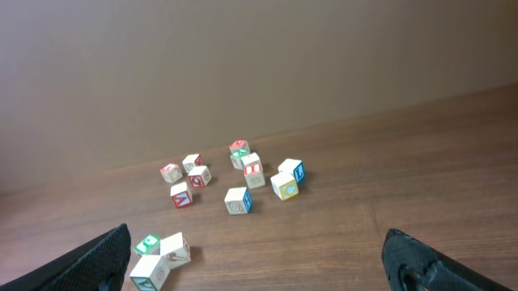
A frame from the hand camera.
Sorting by position in the frame with the lowest in the image listed first, which of the pale red-edged cube seen at [200, 176] or the green-faced cube seen at [148, 246] comes first?

The green-faced cube.

Which side should I shove the green-faced cube seen at [148, 246] from, left or right, so it slides out of the frame across the more distant side edge?

Left.

If x were measured rightward from the left edge, which of the red-lettered cube seen at [180, 190] and the image centre would have the higher x, the object or the centre?

The centre.

Does a band rising from the image's bottom edge touch the green-faced cube seen at [148, 246] before it touches the red-lettered cube seen at [180, 190]?

Yes.

